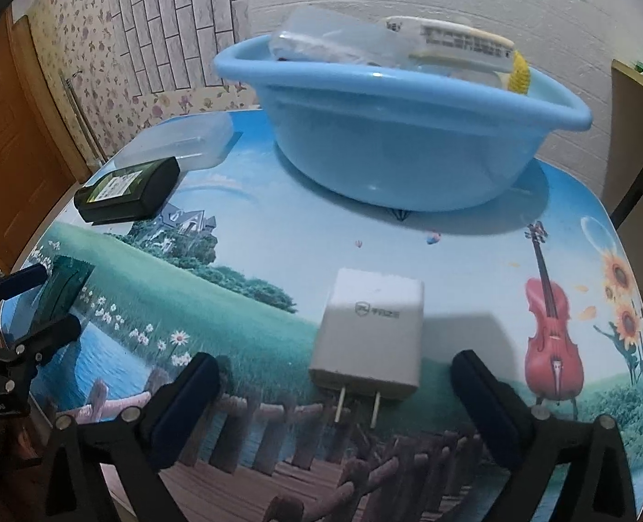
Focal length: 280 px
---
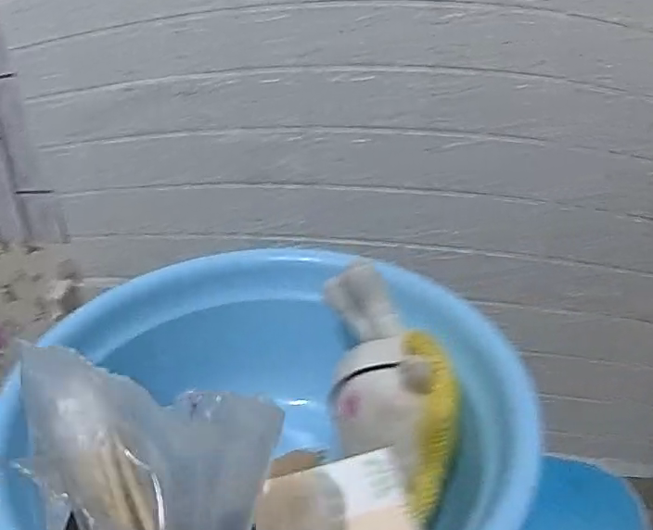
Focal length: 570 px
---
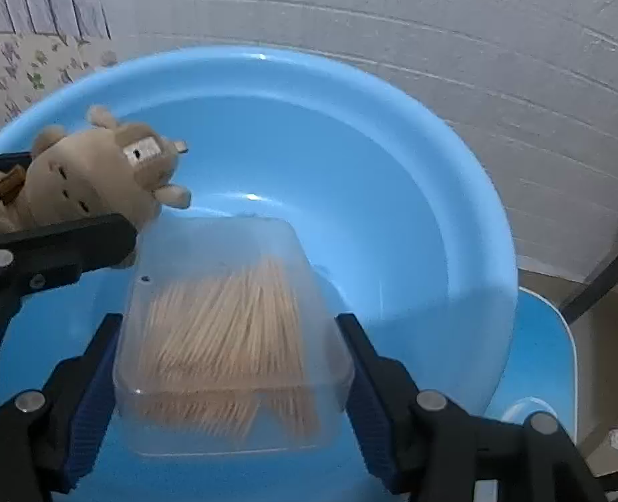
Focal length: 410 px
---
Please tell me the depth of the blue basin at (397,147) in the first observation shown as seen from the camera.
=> 11.3 centimetres
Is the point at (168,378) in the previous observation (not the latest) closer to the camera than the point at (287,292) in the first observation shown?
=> no
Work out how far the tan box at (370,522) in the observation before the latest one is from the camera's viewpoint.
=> 15.5 centimetres
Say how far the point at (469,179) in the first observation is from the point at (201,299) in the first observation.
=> 15.1 centimetres
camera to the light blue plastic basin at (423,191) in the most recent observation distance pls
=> 19.2 centimetres
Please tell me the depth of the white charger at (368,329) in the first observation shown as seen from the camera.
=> 9.6 centimetres
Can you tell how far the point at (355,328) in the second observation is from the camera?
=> 30.2 centimetres
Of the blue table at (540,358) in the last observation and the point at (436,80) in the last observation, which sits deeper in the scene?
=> the point at (436,80) in the last observation
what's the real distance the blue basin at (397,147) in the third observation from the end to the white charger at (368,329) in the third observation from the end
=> 7.8 centimetres
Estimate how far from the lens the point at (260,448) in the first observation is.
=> 9.1 centimetres
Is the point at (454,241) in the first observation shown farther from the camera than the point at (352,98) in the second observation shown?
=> no
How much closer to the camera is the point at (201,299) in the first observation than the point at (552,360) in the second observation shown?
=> 64.0 centimetres
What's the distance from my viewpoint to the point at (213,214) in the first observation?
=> 17.8 centimetres
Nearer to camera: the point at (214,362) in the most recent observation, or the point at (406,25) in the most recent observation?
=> the point at (214,362) in the most recent observation
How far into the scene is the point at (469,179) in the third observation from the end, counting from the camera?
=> 12.4 centimetres
